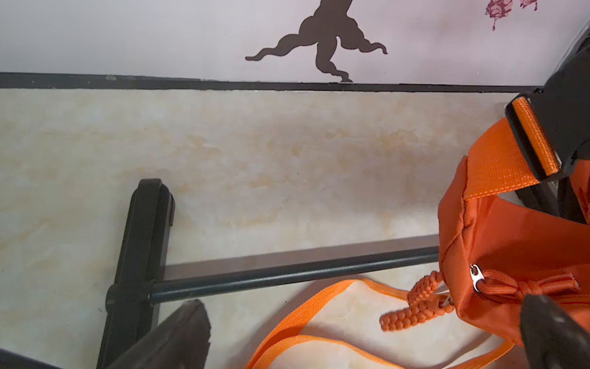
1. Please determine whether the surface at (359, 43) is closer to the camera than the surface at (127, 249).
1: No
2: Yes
1
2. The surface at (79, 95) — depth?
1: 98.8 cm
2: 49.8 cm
2
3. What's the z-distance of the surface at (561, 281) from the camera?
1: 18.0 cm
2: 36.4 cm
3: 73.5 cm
1
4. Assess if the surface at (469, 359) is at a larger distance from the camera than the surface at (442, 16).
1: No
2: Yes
1
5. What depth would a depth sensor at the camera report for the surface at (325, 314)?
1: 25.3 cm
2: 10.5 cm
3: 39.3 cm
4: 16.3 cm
3
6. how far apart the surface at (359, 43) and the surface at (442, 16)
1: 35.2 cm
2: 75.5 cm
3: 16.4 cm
3
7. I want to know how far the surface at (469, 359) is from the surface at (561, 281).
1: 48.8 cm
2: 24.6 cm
2
